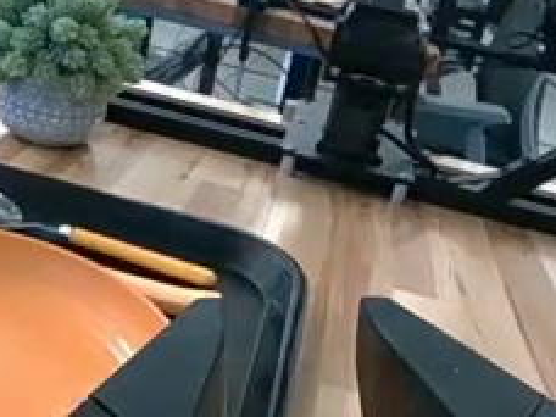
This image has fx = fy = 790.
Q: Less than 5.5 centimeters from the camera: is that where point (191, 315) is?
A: no
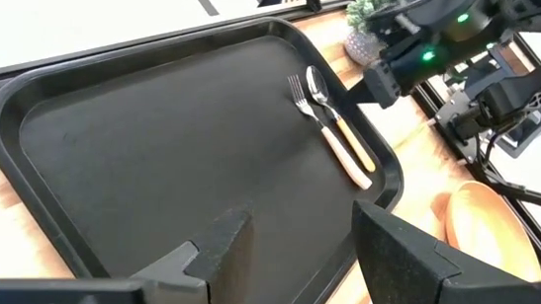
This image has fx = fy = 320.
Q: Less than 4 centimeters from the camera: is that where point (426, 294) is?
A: no
